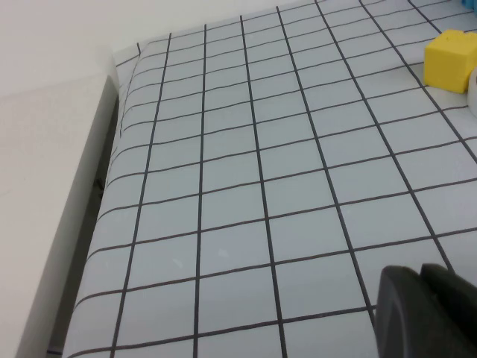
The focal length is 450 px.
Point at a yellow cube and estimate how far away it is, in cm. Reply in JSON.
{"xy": [451, 60], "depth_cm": 35.7}
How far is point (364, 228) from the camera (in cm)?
28.5
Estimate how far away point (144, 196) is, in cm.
36.2
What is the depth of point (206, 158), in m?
0.384
